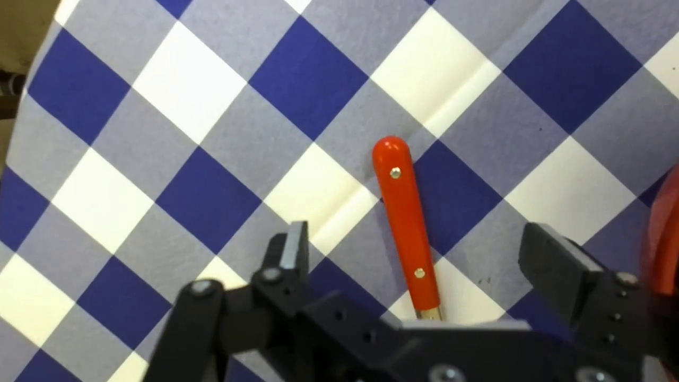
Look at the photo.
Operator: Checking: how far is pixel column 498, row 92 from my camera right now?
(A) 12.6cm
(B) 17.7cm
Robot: B
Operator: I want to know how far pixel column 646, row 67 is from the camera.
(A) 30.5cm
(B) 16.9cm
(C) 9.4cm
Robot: B
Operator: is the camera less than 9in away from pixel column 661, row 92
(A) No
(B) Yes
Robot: B
